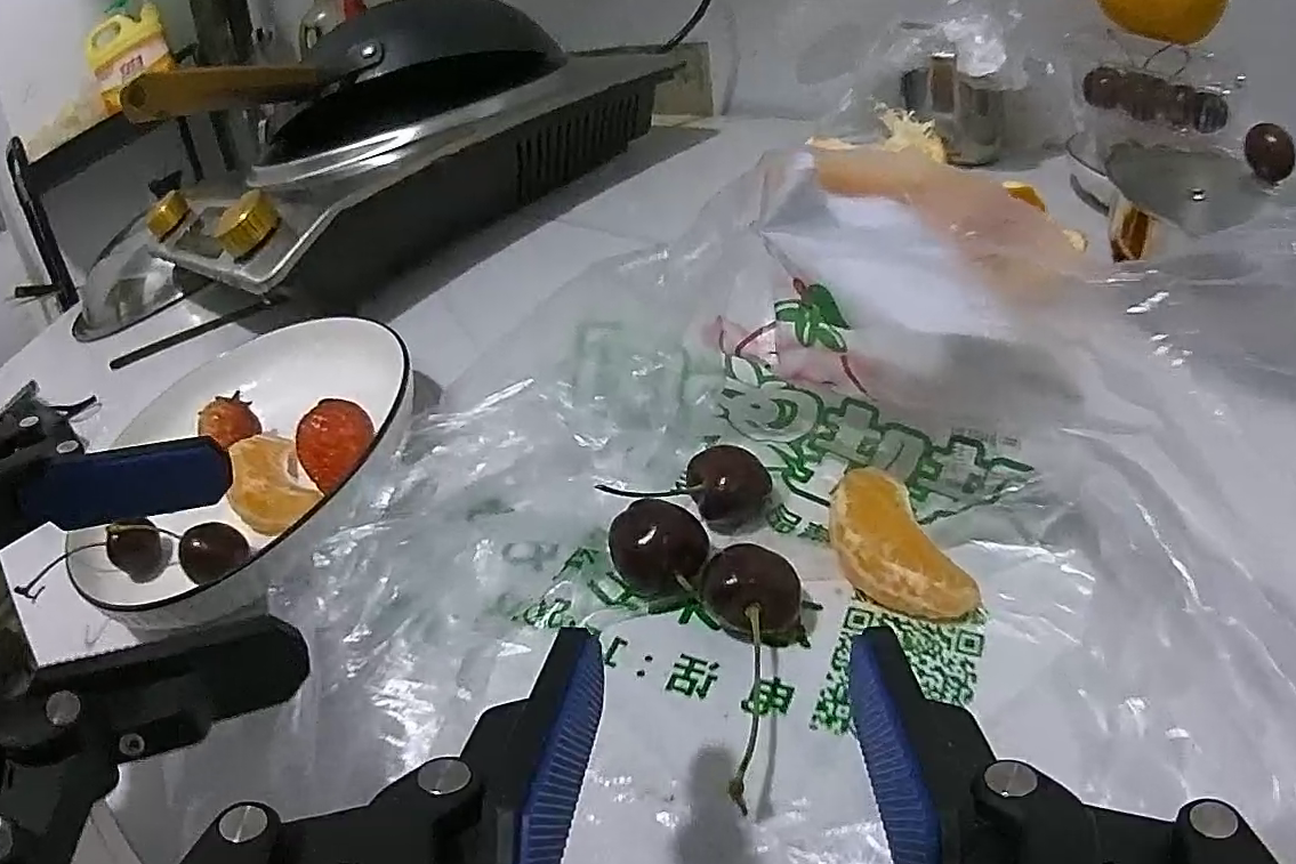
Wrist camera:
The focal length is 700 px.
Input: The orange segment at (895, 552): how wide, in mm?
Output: About 26mm, judging by the image.
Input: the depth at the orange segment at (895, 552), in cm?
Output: Depth: 19.3cm.
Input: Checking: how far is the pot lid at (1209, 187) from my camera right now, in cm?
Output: 25.7cm, roughly.
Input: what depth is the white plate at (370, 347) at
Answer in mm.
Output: Approximately 290mm.
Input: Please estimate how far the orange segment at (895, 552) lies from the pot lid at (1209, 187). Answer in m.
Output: Best guess: 0.247m.
